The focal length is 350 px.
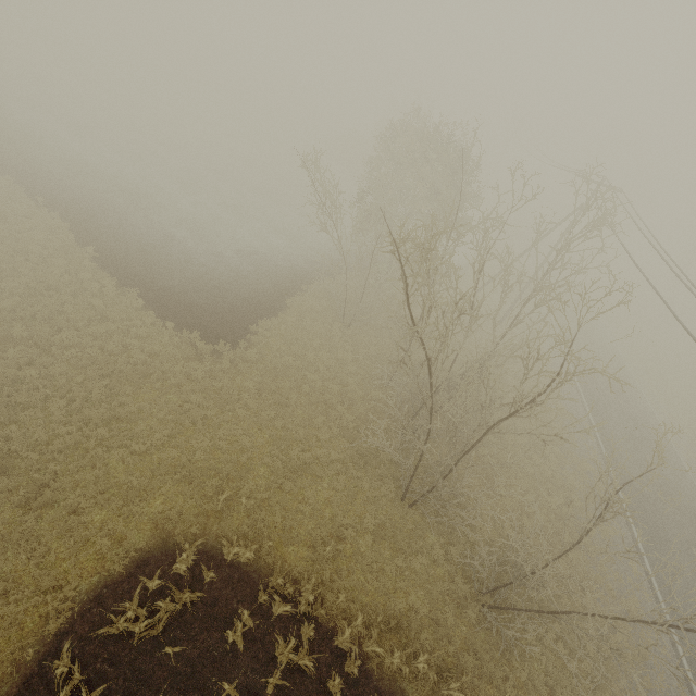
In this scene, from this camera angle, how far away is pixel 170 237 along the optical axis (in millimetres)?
23328

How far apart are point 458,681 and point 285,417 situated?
10.9 m

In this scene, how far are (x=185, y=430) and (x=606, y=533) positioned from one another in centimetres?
2111

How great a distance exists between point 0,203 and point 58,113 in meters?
17.7

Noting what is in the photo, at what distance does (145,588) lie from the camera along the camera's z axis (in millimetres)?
10586

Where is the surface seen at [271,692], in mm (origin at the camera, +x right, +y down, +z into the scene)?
(-1995, 8956, 9055)

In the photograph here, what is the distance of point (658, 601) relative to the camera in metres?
16.0

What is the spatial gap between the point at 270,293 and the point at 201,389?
8916mm

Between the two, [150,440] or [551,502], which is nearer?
[150,440]

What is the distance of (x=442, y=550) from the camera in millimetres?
13953

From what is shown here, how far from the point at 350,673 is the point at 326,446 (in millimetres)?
7782

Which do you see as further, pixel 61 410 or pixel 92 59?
pixel 92 59

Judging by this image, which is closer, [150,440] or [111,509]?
[111,509]

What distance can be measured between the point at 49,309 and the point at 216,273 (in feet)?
29.0

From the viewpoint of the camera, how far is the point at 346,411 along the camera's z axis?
56.9 ft

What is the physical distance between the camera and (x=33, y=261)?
689 inches

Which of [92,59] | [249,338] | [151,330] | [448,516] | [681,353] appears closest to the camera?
[448,516]

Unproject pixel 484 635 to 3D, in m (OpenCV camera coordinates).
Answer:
(5.03, 10.60, 12.82)

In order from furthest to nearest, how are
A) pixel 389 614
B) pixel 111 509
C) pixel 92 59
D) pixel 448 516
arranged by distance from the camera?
pixel 92 59
pixel 448 516
pixel 389 614
pixel 111 509

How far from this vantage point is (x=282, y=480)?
13875mm

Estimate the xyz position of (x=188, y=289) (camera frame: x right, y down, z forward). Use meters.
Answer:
(-9.32, -3.40, 20.36)

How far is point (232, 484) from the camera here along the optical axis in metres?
13.5
